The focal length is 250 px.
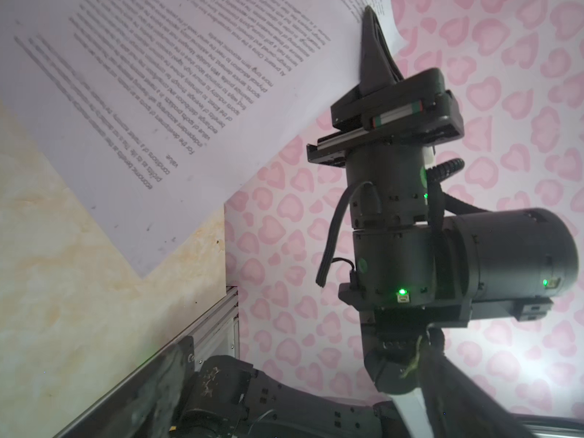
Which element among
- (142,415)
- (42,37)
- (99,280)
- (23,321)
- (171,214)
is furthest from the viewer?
(99,280)

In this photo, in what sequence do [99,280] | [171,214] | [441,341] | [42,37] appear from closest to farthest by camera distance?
[171,214]
[42,37]
[441,341]
[99,280]

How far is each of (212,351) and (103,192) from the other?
20.23 inches

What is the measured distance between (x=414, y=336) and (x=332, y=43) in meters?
0.195

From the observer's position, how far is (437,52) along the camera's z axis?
0.560m

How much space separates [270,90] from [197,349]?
49.0cm

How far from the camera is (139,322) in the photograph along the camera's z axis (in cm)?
35.1

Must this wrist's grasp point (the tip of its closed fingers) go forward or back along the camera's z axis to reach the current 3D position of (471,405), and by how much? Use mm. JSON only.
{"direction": "back", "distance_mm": 31}

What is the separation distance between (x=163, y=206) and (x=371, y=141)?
13.0 centimetres

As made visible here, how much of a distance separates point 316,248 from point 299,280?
95mm

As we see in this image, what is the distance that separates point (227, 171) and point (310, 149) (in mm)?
83

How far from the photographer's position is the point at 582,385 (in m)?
0.566

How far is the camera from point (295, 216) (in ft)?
2.129

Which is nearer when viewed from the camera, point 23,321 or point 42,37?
point 42,37

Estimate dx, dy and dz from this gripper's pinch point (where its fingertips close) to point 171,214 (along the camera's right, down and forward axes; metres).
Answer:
(-0.061, -0.053, 0.027)

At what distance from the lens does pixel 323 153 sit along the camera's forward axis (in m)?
0.185

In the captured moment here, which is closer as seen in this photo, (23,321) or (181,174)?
(181,174)

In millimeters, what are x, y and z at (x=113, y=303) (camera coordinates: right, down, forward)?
(-223, 99, 312)

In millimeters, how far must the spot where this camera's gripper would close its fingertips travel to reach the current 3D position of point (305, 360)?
655

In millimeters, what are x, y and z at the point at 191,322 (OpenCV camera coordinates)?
(-190, 184, 473)

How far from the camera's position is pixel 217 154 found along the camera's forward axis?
0.431 ft

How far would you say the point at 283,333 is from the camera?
676mm

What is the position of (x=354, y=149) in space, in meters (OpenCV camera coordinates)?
(0.044, -0.046, 0.173)

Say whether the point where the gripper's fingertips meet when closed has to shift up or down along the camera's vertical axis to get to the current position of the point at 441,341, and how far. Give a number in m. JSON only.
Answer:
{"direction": "down", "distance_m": 0.034}

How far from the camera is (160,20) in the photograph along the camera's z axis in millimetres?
150

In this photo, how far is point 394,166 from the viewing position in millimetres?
161
